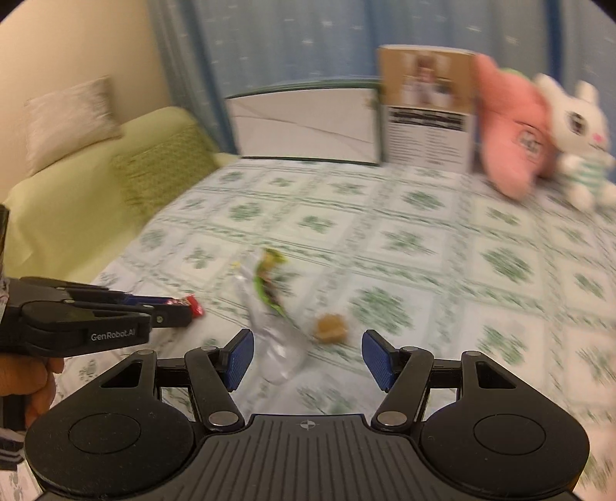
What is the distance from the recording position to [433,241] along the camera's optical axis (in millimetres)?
268

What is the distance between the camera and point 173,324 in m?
0.215

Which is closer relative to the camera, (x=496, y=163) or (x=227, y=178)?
(x=496, y=163)

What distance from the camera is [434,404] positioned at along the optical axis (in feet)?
0.495

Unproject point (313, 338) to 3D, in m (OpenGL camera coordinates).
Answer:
(0.005, -0.054, -0.212)

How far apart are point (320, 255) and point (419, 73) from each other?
29.3cm

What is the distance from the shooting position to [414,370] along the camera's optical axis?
78 mm

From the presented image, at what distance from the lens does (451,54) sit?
0.270 m

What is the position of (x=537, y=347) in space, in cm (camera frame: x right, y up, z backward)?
(17.6, -6.1, -16.2)

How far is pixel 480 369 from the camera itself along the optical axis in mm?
76

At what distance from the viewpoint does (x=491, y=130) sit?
12.58 inches

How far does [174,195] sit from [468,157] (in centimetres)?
102.4

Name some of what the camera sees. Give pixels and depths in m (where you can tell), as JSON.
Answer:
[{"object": "red candy", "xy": [195, 305], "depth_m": 0.245}, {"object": "green strip", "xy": [268, 285]}, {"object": "transparent-looking wrapper", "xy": [277, 339]}]

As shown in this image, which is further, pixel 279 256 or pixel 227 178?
pixel 227 178

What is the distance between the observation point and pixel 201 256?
31.3 centimetres

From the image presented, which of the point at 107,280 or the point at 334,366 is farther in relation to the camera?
the point at 107,280

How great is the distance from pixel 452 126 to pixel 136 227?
3.843ft

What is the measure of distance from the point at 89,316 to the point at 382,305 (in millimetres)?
205
